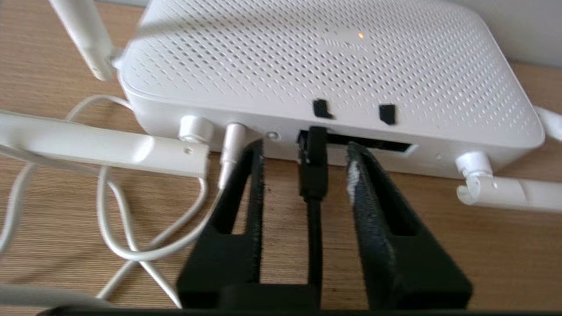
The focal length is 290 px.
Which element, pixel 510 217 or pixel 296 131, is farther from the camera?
pixel 510 217

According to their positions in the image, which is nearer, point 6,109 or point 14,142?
point 14,142

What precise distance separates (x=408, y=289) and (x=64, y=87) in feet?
0.604

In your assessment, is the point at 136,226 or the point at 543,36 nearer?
the point at 136,226

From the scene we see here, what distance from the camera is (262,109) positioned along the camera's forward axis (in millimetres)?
117

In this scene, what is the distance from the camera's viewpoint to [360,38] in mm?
149

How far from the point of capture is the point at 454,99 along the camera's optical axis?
13.5 cm

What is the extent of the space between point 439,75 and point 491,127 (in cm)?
3.5

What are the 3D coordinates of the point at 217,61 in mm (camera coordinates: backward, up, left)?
(-127, 45, 29)

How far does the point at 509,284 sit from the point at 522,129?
0.238 ft

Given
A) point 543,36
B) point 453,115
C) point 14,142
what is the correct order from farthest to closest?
point 543,36, point 453,115, point 14,142

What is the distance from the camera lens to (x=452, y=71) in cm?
14.5

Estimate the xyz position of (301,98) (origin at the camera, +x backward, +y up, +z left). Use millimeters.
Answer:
(-123, 28, -8)

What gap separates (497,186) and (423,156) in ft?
0.108

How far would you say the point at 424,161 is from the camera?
0.141 metres

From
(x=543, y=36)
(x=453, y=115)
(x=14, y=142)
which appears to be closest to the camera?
(x=14, y=142)

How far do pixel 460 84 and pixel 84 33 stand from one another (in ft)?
0.577

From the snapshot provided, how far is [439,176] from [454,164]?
1.2 cm

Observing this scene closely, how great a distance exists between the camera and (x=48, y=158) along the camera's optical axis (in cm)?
10.9

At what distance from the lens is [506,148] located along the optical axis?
0.426ft

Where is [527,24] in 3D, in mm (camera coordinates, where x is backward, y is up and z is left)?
(-213, 105, -185)

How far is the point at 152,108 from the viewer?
0.386ft

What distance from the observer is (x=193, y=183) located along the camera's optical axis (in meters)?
0.135
